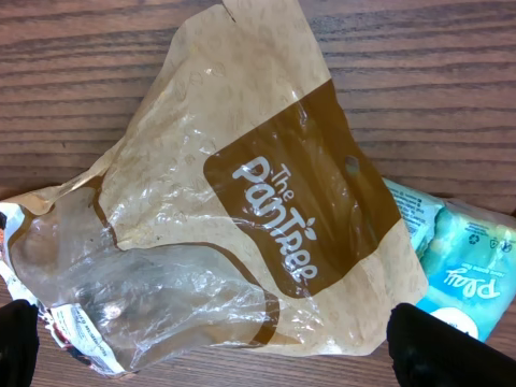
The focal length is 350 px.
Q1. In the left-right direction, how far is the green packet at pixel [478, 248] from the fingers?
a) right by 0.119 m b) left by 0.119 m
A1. a) right by 0.119 m

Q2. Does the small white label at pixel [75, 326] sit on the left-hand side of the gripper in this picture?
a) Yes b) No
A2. a) Yes

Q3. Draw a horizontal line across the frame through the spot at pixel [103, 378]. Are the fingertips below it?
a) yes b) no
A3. b) no

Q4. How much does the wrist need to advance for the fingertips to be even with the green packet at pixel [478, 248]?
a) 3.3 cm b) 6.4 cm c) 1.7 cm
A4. b) 6.4 cm

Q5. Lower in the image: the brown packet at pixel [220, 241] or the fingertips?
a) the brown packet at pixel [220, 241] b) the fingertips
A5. b) the fingertips

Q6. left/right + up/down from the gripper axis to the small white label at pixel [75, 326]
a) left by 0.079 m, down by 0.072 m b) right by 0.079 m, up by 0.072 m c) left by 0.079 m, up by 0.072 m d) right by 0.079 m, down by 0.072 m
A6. a) left by 0.079 m, down by 0.072 m

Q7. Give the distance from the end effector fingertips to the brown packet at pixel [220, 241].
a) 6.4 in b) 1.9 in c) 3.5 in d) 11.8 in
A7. b) 1.9 in

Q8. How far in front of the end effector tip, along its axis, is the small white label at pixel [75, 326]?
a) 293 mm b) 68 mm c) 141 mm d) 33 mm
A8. b) 68 mm

